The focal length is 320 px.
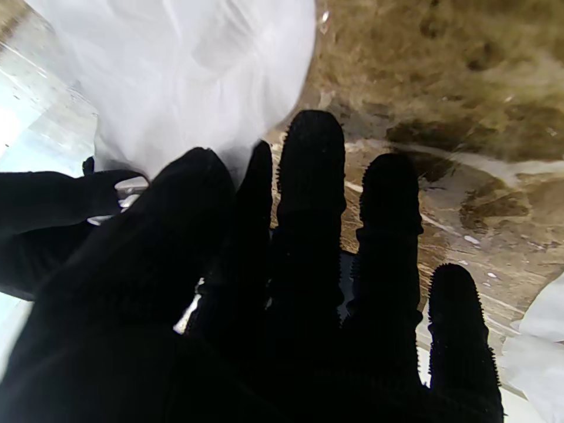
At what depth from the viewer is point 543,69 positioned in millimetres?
61

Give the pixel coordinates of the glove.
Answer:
[181,76]

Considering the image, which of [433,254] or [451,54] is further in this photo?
[433,254]

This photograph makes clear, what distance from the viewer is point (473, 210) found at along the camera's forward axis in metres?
0.111

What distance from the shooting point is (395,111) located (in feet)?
0.293

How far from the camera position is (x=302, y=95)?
0.345 feet

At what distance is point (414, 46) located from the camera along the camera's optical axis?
0.070 m

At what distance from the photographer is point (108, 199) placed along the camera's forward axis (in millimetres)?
154

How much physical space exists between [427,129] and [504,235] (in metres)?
0.055

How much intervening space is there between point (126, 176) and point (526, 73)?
15.9 centimetres

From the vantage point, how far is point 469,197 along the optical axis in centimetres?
10.5

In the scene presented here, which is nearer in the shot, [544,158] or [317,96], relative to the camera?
[544,158]

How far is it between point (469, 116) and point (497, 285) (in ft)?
0.362

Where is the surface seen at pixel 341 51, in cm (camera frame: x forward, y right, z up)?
(8.2, 1.5, 4.0)

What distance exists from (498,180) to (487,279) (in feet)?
0.271

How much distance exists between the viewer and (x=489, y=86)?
69 millimetres

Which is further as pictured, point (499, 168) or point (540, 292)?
point (540, 292)

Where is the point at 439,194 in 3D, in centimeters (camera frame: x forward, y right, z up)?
(11.3, 5.5, 0.6)
